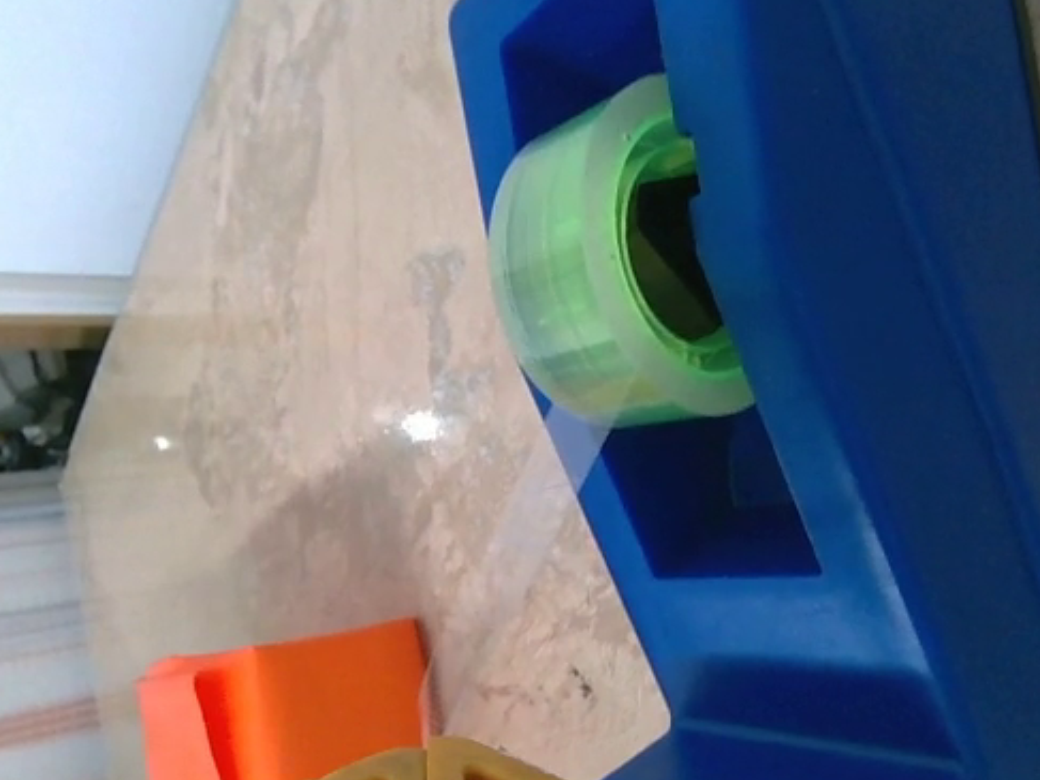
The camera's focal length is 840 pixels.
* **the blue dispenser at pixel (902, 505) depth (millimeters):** 101
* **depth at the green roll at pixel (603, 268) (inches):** 4.0
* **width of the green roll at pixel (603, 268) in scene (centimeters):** 2.6
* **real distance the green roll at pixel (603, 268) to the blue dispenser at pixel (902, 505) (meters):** 0.046
